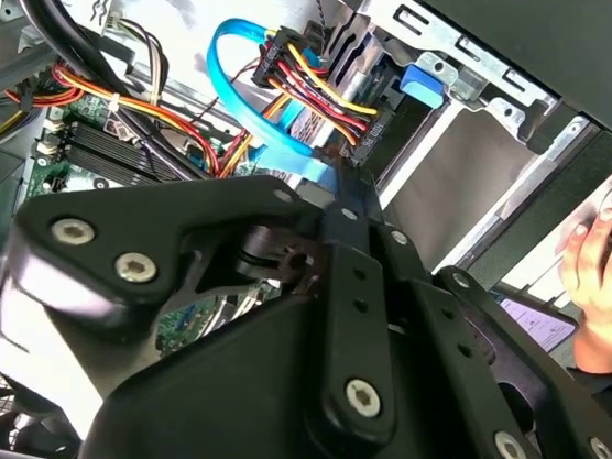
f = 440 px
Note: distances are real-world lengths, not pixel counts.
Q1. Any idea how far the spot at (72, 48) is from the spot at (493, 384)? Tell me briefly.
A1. Around 221 mm.

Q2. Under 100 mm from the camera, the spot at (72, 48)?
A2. No

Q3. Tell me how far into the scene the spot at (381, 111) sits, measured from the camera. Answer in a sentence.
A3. It's roughly 166 mm from the lens.

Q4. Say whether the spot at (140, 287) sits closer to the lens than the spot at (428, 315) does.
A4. Yes

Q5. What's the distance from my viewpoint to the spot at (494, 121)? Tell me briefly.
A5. Roughly 243 mm from the viewpoint.

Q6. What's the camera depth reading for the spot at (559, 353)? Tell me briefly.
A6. Maybe 501 mm.

